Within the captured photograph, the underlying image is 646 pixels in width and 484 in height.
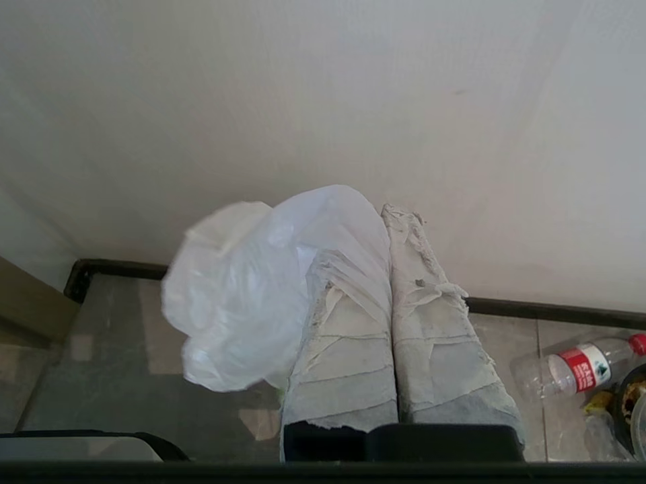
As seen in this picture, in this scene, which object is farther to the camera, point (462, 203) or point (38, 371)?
point (38, 371)

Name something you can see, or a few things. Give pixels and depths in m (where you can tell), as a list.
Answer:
- trash bag [243,295]
- red cap [641,344]: 0.666 m

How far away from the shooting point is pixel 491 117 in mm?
374

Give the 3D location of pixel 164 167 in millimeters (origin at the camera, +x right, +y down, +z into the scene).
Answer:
(-184, -87, 512)

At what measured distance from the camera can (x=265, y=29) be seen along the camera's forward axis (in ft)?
1.092

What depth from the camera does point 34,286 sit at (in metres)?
0.689

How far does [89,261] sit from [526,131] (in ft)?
2.473

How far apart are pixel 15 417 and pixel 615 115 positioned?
2.993 feet

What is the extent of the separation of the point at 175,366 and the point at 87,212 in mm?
283

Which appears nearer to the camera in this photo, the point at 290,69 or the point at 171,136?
the point at 290,69

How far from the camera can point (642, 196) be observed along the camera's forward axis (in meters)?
0.434

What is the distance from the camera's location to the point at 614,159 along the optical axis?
395mm

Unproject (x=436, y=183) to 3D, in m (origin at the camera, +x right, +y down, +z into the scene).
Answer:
(0.122, -0.063, 0.464)

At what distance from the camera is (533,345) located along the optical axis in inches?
27.21

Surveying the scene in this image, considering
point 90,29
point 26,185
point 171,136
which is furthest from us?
point 26,185

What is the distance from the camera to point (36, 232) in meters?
0.699

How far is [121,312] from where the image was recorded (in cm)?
78.6

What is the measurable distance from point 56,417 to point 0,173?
392 millimetres
